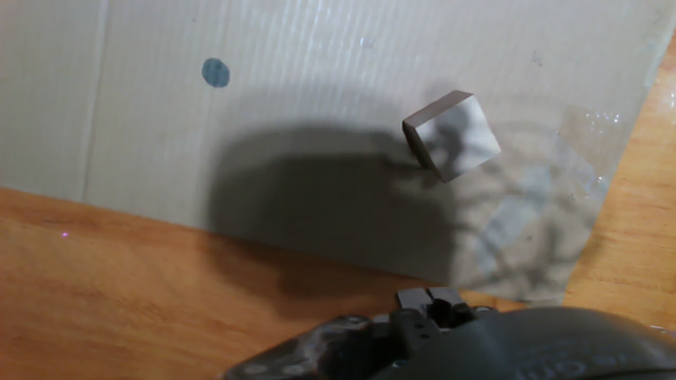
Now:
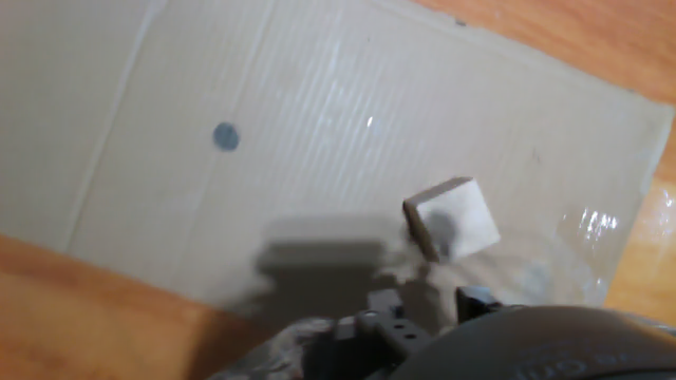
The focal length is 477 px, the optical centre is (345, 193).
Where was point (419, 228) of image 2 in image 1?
[420, 148]
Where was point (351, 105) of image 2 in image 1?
[341, 23]
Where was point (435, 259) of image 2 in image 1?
[438, 176]
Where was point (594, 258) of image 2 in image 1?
[595, 156]
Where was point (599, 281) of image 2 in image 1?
[601, 178]
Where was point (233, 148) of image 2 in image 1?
[225, 84]
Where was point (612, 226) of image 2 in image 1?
[614, 123]
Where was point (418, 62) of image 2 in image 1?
out of view
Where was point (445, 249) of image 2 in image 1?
[447, 166]
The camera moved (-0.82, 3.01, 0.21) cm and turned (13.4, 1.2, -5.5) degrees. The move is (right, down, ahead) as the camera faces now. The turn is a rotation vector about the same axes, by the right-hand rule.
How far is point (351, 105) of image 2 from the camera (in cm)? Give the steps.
Match in image 1: (341, 23)
Lens distortion: small
With the camera's turn undone = (341, 23) rotated by (-13.4, -1.2, 5.5) degrees = (342, 141)
Shift in y = 141 − 105 = 36 px
Pixels from centre = 141 − 193 = -52 px
Depth = (focal length × move down − pixels from centre × move ahead) ÷ shift = (477 × 3.01 − (-52) × 0.21) ÷ 36 = (1435.77 − (-10.92)) ÷ 36 = 1446.69 ÷ 36 = 40.2 cm
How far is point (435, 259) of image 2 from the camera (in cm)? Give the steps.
Match in image 1: (438, 176)
Lens distortion: small
With the camera's turn undone = (438, 176) rotated by (-13.4, -1.2, 5.5) degrees = (425, 297)
Shift in y = 297 − 259 = 38 px
Pixels from centre = 297 − 193 = 104 px
Depth = (focal length × move down − pixels from centre × move ahead) ÷ shift = (477 × 3.01 − 104 × 0.21) ÷ 38 = (1435.77 − 21.84) ÷ 38 = 1413.93 ÷ 38 = 37.2 cm
